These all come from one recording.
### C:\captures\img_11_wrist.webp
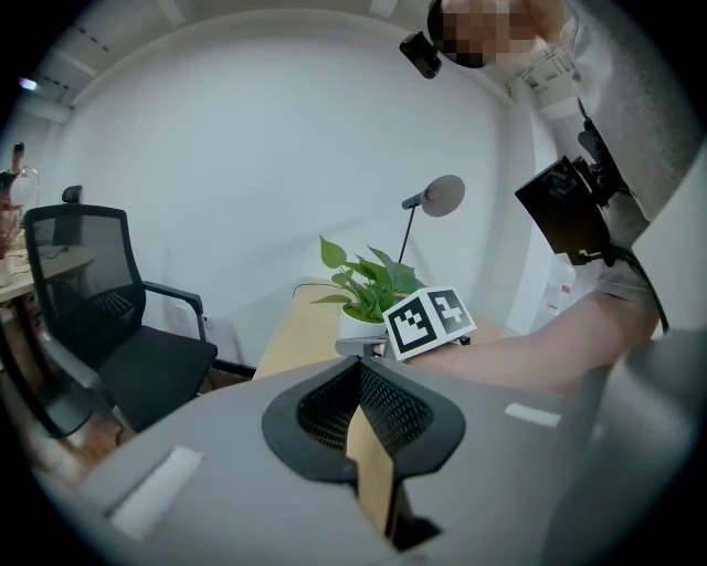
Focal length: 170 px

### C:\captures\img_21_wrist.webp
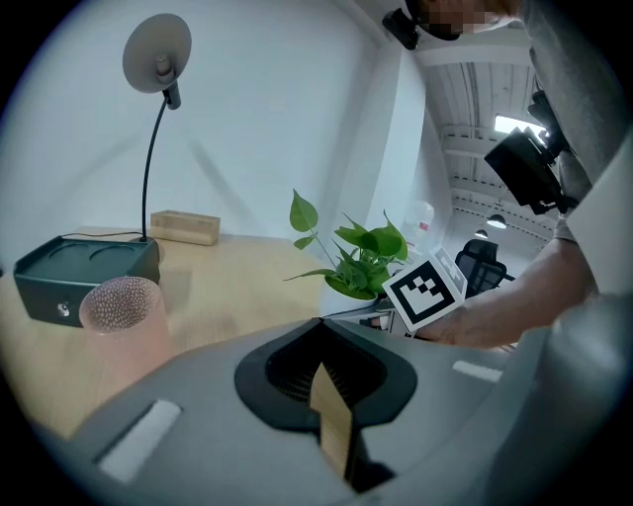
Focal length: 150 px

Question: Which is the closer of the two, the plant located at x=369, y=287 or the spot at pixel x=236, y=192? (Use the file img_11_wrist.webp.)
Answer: The plant located at x=369, y=287.

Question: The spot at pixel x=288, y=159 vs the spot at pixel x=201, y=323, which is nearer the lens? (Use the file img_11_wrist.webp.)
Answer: The spot at pixel x=201, y=323.

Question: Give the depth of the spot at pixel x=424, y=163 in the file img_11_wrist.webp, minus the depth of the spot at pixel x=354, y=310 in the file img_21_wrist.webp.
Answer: 58.4 centimeters.

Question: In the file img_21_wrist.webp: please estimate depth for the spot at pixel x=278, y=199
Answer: 68.4 centimeters.

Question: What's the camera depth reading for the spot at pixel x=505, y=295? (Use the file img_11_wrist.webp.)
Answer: 90.2 centimeters.

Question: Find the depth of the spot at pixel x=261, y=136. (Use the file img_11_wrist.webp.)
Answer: 60.7 centimeters.

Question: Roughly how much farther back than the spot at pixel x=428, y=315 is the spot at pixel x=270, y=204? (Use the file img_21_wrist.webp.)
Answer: 55.0 centimeters.

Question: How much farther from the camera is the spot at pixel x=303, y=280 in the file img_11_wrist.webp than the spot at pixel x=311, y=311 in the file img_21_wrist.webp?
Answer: 53.7 centimeters.

